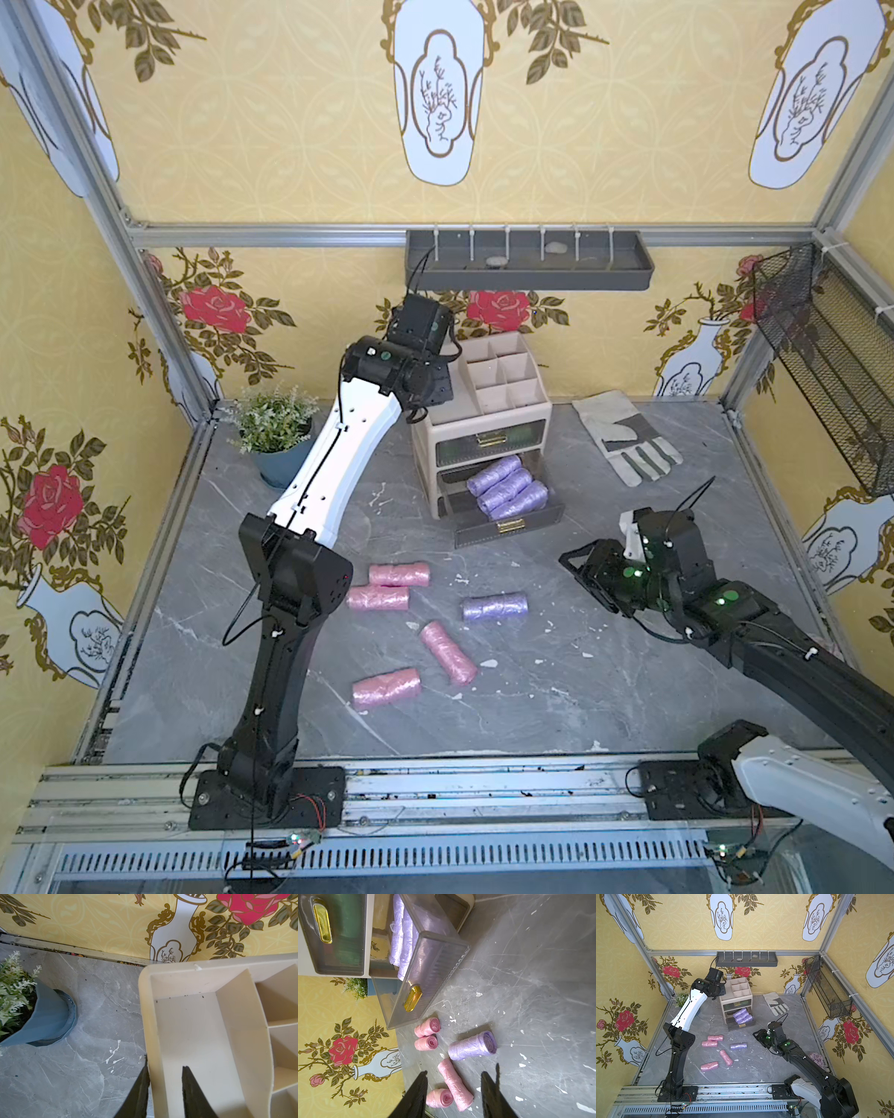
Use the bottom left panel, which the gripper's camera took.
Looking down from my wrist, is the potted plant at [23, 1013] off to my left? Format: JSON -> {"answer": true}
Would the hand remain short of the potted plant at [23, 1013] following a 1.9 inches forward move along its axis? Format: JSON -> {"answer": true}
